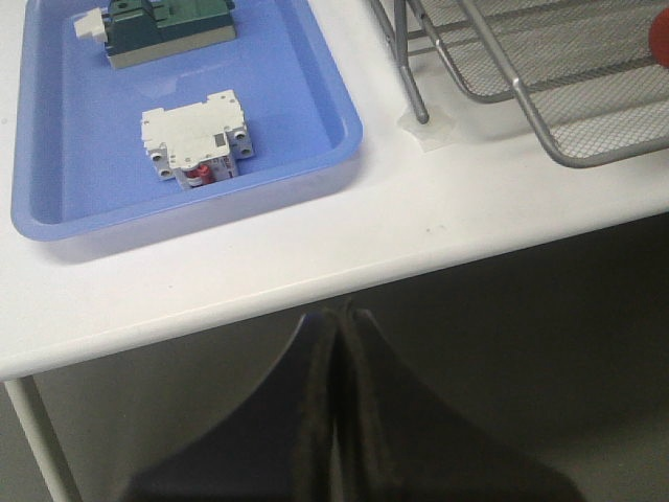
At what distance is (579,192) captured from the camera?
37.4 centimetres

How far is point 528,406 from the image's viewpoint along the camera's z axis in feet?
2.989

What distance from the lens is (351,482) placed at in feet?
0.286

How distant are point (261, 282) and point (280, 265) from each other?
0.060 ft

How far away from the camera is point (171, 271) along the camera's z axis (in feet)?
1.195

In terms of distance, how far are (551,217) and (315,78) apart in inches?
8.59

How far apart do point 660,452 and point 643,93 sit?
72.9cm

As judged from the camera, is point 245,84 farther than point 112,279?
Yes

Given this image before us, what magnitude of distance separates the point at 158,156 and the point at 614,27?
0.399 m

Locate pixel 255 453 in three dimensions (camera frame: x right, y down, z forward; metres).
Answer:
(-0.010, 0.028, 0.063)

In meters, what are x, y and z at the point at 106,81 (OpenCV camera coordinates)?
(-0.211, -0.135, 0.475)

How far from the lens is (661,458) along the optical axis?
0.864 m

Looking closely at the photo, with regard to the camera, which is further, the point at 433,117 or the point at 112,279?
the point at 433,117

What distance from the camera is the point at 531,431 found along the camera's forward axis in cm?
89.4

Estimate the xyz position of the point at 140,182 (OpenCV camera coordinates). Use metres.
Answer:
(-0.154, -0.036, 0.408)

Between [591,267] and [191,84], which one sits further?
[591,267]

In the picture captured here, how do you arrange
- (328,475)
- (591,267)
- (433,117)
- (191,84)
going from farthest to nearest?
(591,267)
(191,84)
(433,117)
(328,475)

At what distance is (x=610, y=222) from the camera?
37.1cm

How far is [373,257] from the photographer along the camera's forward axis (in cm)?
35.9

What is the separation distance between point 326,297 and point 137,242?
0.146 meters

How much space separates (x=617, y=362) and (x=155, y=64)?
35.55 inches

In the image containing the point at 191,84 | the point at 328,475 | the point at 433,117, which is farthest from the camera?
the point at 191,84

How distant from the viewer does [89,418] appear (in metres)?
0.909
